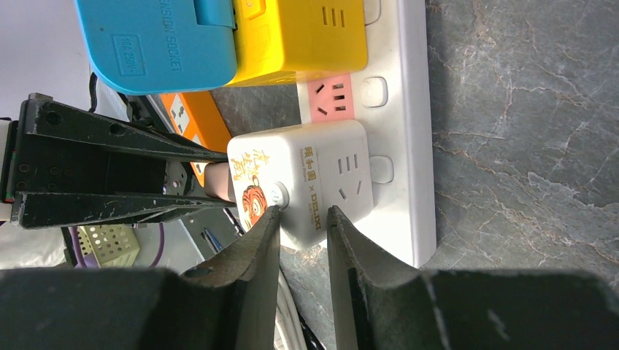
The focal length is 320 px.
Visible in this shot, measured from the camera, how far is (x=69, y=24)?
559mm

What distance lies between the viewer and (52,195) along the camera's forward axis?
183 mm

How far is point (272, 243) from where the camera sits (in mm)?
108

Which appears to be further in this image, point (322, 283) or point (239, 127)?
point (239, 127)

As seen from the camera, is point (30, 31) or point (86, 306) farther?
point (30, 31)

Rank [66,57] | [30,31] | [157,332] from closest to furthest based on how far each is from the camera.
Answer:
[157,332], [30,31], [66,57]

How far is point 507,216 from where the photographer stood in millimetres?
163

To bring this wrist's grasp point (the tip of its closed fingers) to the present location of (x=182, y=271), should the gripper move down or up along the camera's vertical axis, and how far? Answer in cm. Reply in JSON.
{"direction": "down", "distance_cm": 14.3}

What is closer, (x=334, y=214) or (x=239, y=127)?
(x=334, y=214)

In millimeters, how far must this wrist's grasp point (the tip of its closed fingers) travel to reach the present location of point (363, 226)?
60

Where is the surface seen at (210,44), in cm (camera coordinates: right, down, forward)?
(-4.0, -5.4, 12.8)

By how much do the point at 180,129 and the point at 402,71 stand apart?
26.2 cm

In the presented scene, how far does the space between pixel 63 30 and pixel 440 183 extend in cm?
69.1

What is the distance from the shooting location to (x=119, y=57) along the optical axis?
11.1cm

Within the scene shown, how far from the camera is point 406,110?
15.7cm

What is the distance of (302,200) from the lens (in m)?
0.140

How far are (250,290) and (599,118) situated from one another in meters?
0.156

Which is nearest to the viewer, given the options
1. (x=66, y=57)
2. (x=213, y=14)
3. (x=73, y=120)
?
(x=213, y=14)

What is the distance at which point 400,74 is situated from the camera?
0.153 m

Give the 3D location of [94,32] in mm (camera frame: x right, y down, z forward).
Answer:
(-72, -49, 106)

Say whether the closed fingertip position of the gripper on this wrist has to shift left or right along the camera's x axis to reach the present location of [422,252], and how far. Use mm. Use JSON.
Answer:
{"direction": "right", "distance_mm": 67}

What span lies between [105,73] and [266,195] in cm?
8.0

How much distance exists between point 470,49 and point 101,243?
741 millimetres

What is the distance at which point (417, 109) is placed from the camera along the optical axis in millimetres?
162

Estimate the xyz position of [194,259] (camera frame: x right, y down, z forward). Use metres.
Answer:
(-0.172, 0.127, 0.476)

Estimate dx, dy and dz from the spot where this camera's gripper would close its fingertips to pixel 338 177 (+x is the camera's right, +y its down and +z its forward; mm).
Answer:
(16, -16, 5)

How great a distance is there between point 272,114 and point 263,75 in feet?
0.461
